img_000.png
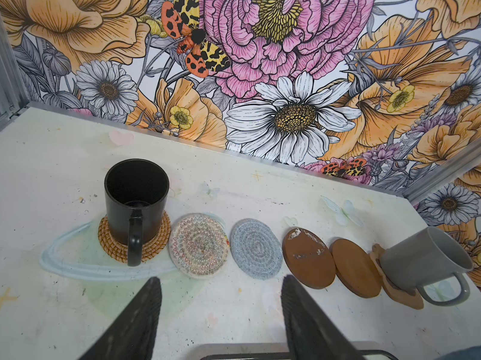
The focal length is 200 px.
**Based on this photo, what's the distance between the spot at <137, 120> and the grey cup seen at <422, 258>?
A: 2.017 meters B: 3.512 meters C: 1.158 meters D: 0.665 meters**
D

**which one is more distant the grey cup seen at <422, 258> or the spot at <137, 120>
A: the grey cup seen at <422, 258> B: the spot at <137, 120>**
B

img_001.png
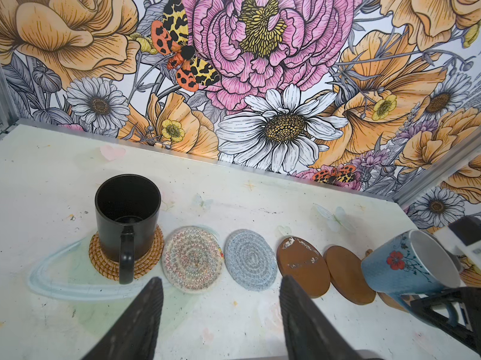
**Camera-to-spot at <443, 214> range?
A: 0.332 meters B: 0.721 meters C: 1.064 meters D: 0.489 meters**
B

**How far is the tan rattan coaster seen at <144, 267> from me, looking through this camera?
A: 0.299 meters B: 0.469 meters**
A

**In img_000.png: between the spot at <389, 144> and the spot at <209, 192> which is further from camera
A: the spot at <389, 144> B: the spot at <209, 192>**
A

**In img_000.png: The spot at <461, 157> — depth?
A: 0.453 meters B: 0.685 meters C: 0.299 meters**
B

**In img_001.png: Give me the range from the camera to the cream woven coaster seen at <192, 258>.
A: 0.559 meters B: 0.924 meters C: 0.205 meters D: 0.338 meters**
D

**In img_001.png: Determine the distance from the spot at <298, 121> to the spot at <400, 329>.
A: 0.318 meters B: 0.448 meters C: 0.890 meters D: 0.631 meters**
B

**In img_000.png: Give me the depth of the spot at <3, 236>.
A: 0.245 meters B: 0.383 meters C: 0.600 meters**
A

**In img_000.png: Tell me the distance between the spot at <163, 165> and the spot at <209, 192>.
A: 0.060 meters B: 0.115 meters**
B

